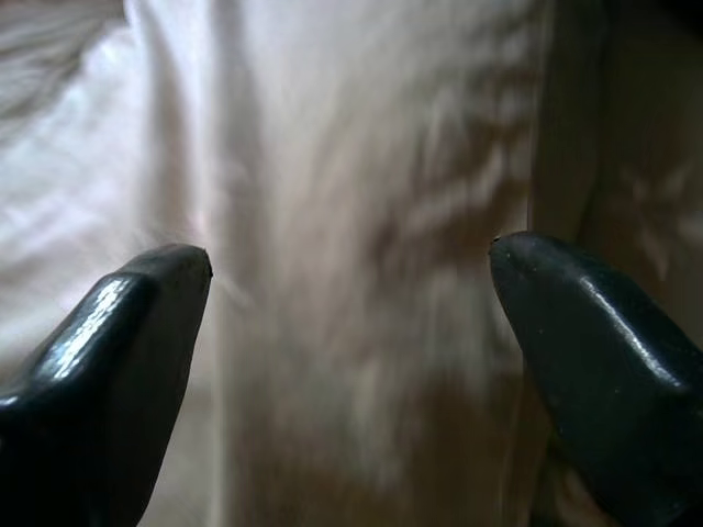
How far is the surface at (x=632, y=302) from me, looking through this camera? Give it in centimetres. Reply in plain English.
The depth is 6.6 cm.
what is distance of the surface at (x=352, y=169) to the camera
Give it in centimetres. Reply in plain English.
Looks like 16.7 cm.
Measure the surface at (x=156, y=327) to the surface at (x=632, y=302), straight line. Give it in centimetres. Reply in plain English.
I get 7.4 cm.
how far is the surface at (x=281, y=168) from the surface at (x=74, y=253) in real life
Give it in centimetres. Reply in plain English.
Around 11.1 cm.
